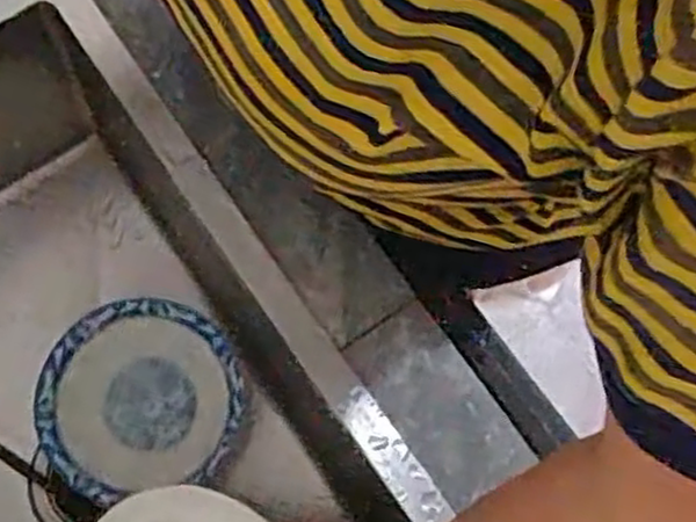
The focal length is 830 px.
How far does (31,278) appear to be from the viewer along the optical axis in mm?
714

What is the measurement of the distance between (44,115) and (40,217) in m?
0.09

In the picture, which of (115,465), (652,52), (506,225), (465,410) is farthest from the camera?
(115,465)

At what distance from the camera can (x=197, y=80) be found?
549mm

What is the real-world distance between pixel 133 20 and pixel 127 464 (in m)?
0.34

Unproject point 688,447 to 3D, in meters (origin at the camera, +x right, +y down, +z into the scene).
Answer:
(0.107, 0.059, 0.268)

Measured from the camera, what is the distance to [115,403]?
0.67 meters

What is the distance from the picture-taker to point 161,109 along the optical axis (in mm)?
547

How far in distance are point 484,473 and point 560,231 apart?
154 millimetres

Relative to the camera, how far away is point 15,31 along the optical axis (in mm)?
558

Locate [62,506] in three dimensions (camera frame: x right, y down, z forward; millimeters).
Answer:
(-230, 198, 660)

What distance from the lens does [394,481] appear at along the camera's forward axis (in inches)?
19.54

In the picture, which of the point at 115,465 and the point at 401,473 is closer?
the point at 401,473

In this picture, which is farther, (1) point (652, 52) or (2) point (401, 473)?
(2) point (401, 473)

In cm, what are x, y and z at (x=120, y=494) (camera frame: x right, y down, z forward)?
(-17.2, 17.6, 61.9)

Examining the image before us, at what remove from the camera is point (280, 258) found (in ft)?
1.73

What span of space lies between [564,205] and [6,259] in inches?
19.50

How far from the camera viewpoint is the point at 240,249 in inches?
20.78

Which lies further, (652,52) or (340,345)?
(340,345)

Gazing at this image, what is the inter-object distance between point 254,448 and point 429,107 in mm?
482

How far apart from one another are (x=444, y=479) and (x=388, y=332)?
9.4 centimetres

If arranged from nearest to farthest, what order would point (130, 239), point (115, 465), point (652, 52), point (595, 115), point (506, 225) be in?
1. point (652, 52)
2. point (595, 115)
3. point (506, 225)
4. point (115, 465)
5. point (130, 239)

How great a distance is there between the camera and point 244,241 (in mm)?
529
